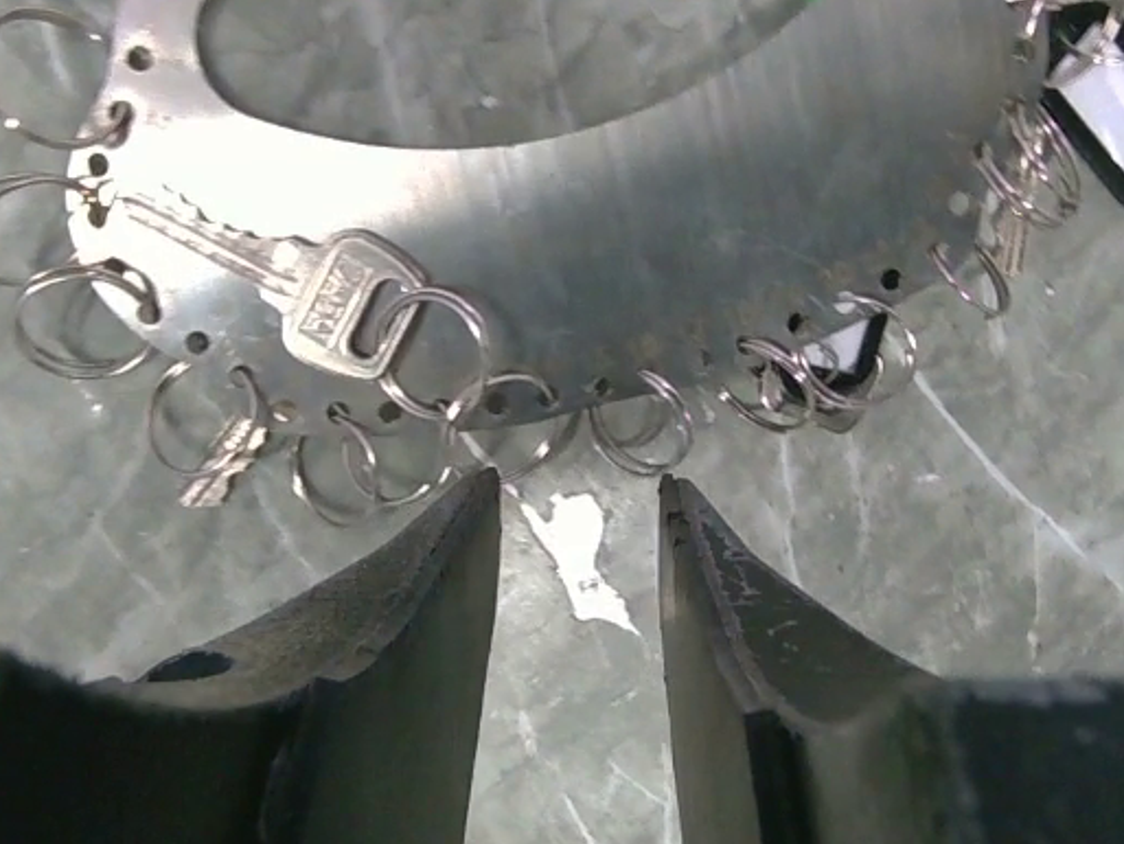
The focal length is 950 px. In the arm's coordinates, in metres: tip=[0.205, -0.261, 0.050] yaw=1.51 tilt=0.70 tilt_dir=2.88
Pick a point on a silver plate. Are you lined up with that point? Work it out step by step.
Silver plate: at (662, 233)
Going straight down, the gripper lands at: (555, 428)
Error right in the image ≈ 0.019 m
Error up in the image ≈ 0.038 m
Image right, in the arm's axes = (cos(yaw), sin(yaw)) = (cos(1.51), sin(1.51)) = (0.061, 0.998)
Image up, in the arm's axes = (-sin(yaw), cos(yaw)) = (-0.998, 0.061)
Move = error right × image right + error up × image up = 0.019 × (0.061, 0.998) + 0.038 × (-0.998, 0.061) = (-0.037, 0.021) m
New position = tip + move = (0.205, -0.261) + (-0.037, 0.021) = (0.168, -0.240) m
Distance to move = √((-0.037)² + 0.021²) = 0.043 m
Lined up (within 0.02 m)? 0.043 ≥ 0.02, so no
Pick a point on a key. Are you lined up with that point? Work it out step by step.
Key: at (242, 439)
Going straight down, the gripper lands at: (555, 428)
Error right in the image ≈ -0.059 m
Error up in the image ≈ -0.001 m
Image right, in the arm's axes = (cos(yaw), sin(yaw)) = (cos(1.51), sin(1.51)) = (0.061, 0.998)
Image up, in the arm's axes = (-sin(yaw), cos(yaw)) = (-0.998, 0.061)
Move = error right × image right + error up × image up = -0.059 × (0.061, 0.998) + (-0.001) × (-0.998, 0.061) = (-0.003, -0.059) m
New position = tip + move = (0.205, -0.261) + (-0.003, -0.059) = (0.202, -0.320) m
Distance to move = √((-0.003)² + (-0.059)²) = 0.059 m
Lined up (within 0.02 m)? 0.059 ≥ 0.02, so no
